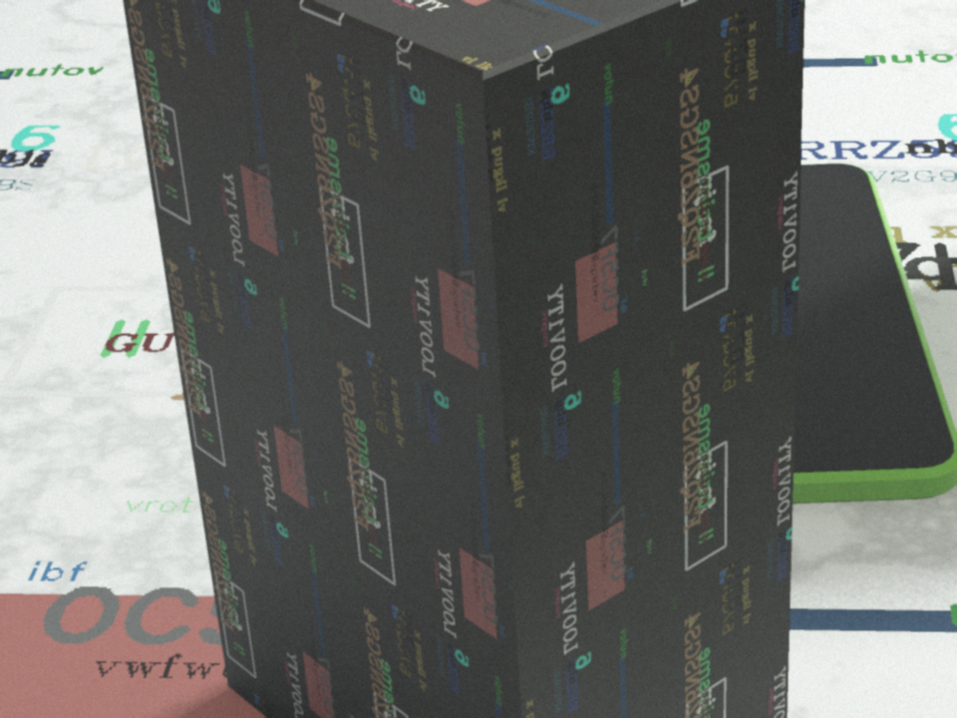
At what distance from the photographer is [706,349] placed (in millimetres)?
334

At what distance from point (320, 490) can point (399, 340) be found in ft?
0.161

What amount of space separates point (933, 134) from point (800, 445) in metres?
0.186

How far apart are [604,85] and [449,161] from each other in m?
0.025

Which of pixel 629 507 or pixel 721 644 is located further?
pixel 721 644

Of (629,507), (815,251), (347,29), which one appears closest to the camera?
(347,29)

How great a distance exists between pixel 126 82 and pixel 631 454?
40.4cm

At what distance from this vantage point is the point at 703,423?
0.341 meters

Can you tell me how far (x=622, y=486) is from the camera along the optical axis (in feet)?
1.091

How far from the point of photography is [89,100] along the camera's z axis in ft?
2.245

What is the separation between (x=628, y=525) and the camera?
33.7cm

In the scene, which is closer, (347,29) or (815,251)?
(347,29)

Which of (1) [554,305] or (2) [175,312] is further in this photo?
(2) [175,312]

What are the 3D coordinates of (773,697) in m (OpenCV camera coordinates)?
(0.054, 0.062, 0.386)

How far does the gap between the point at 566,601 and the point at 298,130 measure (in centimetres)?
8.5

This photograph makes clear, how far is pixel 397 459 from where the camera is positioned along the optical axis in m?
0.337

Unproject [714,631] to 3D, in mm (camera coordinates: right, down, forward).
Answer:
(41, 47, 365)

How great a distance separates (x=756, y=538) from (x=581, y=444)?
0.180ft

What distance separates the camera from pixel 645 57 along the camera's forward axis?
0.983ft

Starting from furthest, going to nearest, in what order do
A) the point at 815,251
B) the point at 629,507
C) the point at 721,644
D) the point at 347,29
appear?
the point at 815,251 → the point at 721,644 → the point at 629,507 → the point at 347,29

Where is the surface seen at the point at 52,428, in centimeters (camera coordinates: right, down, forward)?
(-10.4, 1.7, 51.5)

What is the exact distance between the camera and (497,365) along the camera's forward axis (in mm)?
304

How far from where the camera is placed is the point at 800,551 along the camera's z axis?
45.5 cm
